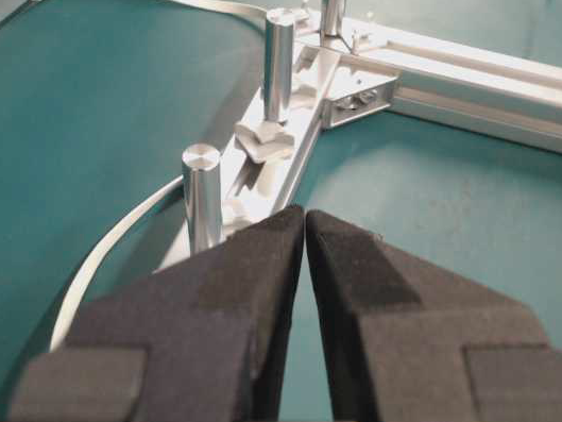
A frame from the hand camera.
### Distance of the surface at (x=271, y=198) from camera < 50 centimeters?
Yes.

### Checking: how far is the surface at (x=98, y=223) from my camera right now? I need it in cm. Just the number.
29.3

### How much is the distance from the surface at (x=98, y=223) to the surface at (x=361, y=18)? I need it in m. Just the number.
0.212

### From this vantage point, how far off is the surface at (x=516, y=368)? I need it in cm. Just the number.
7.6

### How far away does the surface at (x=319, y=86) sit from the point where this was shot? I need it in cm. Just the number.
31.3

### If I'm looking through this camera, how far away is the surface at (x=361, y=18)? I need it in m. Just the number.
0.409

